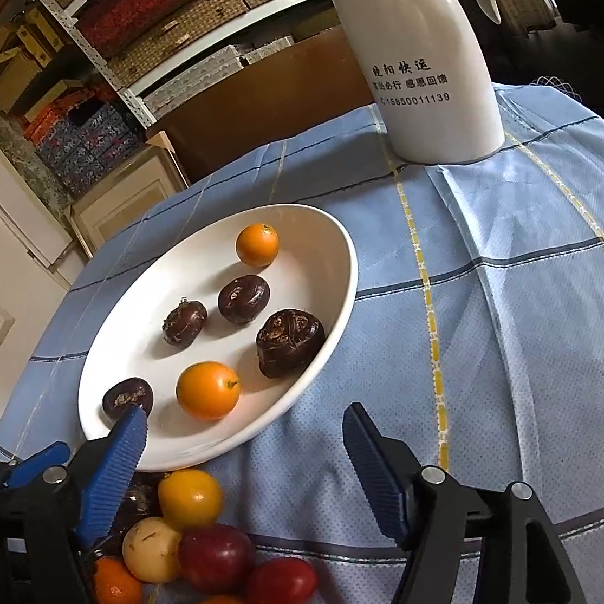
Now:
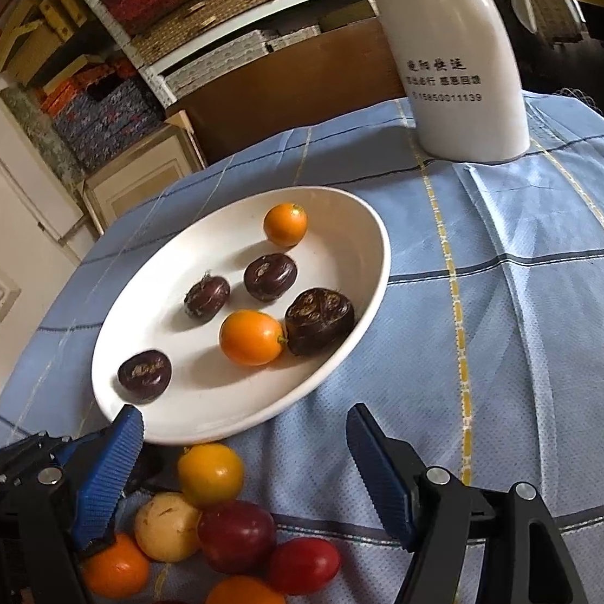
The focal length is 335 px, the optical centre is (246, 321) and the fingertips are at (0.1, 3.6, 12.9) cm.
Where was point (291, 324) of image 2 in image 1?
[261, 347]
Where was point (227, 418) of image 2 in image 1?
[204, 443]
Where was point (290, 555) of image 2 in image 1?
[268, 575]
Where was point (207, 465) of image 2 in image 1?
[186, 490]
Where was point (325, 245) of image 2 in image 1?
[297, 262]
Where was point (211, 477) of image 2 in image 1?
[189, 502]
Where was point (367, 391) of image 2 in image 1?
[340, 409]
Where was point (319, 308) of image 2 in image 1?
[287, 330]
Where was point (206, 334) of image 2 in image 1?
[184, 361]
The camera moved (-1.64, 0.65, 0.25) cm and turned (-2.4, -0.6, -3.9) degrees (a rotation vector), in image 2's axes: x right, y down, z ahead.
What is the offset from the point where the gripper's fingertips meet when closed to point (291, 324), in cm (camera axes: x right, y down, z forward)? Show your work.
Same point in image 1: (261, 347)
Lens distortion: small
Without the rotation = (261, 347) rotated by (2.4, 0.6, 3.9) degrees = (263, 334)
Disparity in x = 263 - 291 = -28 px
Pixels from centre = 263 - 246 = 17 px
Depth = (focal length * move right - pixels from centre * move ahead) / disparity = (335 * (-1.64) - 17 * 0.25) / (-28) = (-549.4 - 4.25) / (-28) = -553.65 / (-28) = 19.8 cm
Right of the camera = (x - centre x) * depth / focal length = (291 - 246) * 19.8 / 335 = 2.7 cm
Down from the camera = (y - centre y) * depth / focal length = (324 - 321) * 19.8 / 335 = 0.2 cm
From the fingertips = (right, down, depth) - fingertips = (2.7, 0.2, 19.8) - (0.1, 3.6, 12.9) = (2.6, -3.4, 6.9) cm
Between the fingers? no
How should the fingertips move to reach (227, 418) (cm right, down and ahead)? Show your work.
Same point in image 1: (204, 443)
Lens distortion: too large to triangulate
Estimated depth ≈ 19.2 cm
Right of the camera = (x - centre x) * depth / focal length = (227 - 246) * 19.2 / 335 = -1.1 cm
Down from the camera = (y - centre y) * depth / focal length = (418 - 321) * 19.2 / 335 = 5.6 cm
From the fingertips = (right, down, depth) - fingertips = (-1.1, 5.6, 19.2) - (0.1, 3.6, 12.9) = (-1.2, 2.0, 6.3) cm
Between the fingers? no
